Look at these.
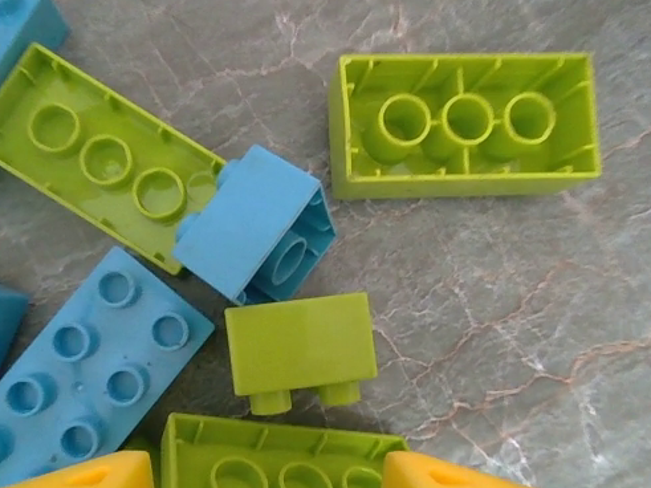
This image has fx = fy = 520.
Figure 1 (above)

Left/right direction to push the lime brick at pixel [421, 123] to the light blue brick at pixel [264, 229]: left.
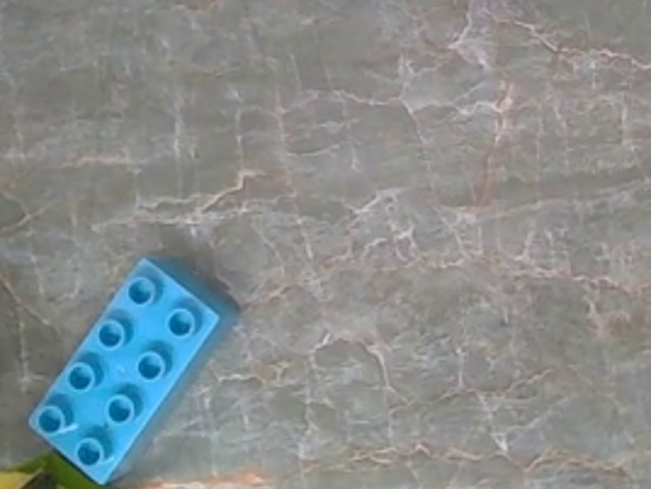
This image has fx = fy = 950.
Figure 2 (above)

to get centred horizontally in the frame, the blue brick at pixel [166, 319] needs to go right.
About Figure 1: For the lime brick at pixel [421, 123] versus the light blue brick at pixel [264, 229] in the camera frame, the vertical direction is up.
